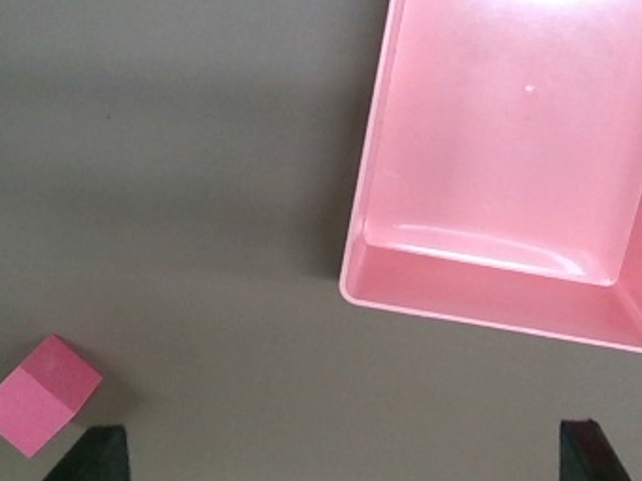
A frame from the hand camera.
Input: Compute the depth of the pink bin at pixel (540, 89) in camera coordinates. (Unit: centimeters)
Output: 56.0 centimeters.
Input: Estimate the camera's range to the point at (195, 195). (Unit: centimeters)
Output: 62.0 centimeters.
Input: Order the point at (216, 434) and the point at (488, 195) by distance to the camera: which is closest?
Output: The point at (488, 195).
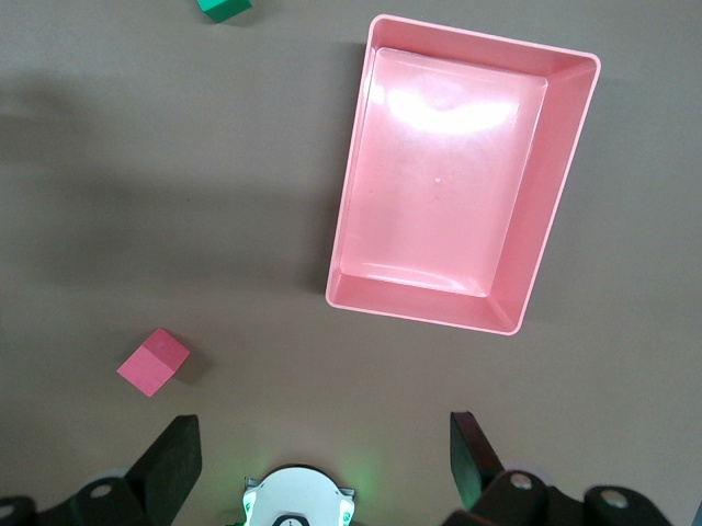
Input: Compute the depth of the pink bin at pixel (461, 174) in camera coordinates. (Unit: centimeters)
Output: 56.4 centimeters.
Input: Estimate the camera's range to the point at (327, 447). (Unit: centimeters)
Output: 69.8 centimeters.
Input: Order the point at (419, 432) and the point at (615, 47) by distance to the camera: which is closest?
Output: The point at (615, 47).
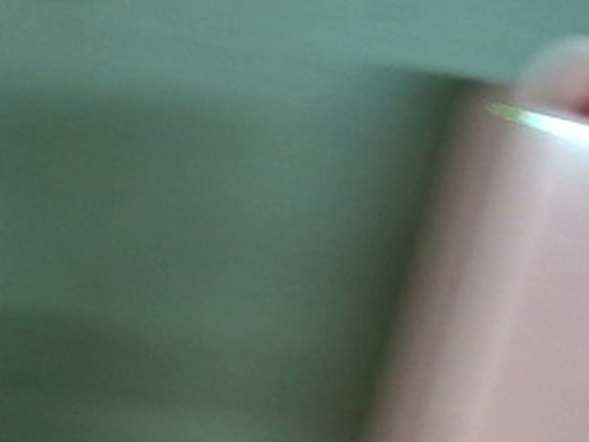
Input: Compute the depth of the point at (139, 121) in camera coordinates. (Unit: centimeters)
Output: 32.4 centimeters.
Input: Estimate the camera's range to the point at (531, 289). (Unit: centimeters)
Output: 33.9 centimeters.
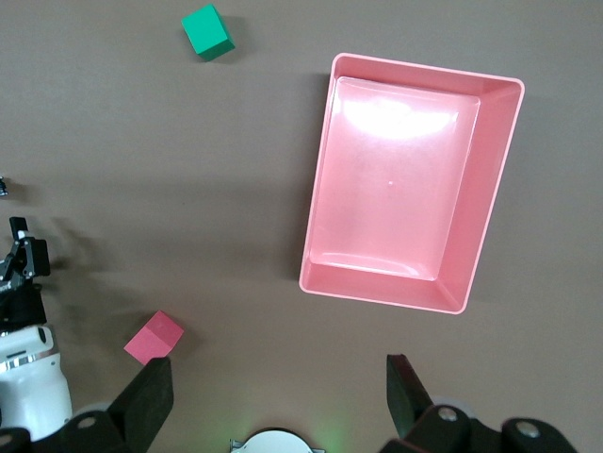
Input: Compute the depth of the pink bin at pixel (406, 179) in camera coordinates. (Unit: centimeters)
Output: 57.9 centimeters.
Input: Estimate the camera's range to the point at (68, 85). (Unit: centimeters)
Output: 56.9 centimeters.
